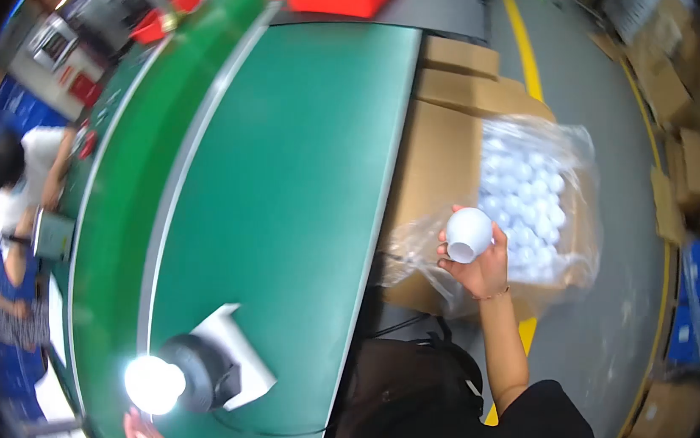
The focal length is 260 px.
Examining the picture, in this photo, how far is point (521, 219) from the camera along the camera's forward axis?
2.193 feet

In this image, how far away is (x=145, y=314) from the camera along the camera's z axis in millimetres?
341

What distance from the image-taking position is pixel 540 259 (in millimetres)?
612

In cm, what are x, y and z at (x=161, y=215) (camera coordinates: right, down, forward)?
(-34.2, -0.6, 38.2)

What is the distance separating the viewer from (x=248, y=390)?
0.882 ft

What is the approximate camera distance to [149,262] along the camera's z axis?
36.2 centimetres

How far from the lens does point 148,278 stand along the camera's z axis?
35.6 cm

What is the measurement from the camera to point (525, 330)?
0.820m

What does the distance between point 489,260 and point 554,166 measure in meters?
0.642

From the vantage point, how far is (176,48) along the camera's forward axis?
1.917ft

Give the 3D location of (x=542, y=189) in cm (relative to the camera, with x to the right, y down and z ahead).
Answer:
(61.7, -9.5, 66.7)

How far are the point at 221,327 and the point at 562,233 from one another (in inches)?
35.19

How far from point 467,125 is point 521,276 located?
47.3 cm

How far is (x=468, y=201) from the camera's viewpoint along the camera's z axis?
0.643 m

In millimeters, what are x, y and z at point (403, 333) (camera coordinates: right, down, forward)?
(185, 403, 843)
